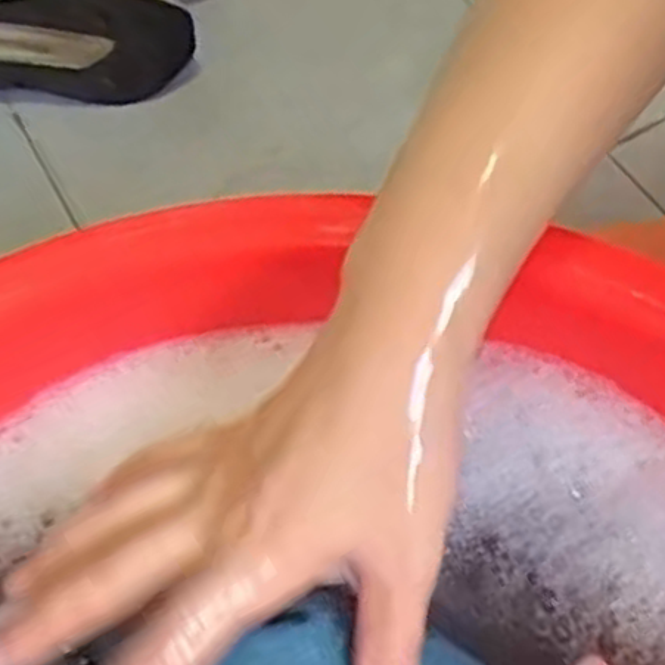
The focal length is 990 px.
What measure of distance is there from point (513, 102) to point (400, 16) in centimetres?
40.2

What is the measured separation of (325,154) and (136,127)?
0.399 ft

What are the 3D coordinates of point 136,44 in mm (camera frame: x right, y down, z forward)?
(-118, -173, 598)

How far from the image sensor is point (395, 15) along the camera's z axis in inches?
26.23

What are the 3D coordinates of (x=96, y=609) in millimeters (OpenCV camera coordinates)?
(-72, 85, 306)

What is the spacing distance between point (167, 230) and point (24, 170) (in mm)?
279

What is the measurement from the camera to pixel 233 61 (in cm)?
65.2

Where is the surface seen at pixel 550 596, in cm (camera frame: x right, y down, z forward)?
(8.0, 9.7, 36.0)

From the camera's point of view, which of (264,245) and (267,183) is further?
(267,183)

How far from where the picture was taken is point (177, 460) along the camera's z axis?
333 mm

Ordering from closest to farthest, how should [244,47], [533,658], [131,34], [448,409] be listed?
[448,409] → [533,658] → [131,34] → [244,47]

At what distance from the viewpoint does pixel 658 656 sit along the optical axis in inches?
13.58

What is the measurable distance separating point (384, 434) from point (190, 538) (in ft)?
0.225

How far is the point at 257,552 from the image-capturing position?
29.2 cm

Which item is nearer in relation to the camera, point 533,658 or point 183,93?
point 533,658

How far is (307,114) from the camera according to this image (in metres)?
0.640

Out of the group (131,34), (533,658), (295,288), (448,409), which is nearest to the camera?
(448,409)

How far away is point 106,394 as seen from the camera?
0.398 m

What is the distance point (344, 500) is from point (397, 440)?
0.024m

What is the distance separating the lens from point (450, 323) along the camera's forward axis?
0.973 ft

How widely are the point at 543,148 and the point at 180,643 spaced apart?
7.12 inches

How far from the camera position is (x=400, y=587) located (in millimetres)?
299
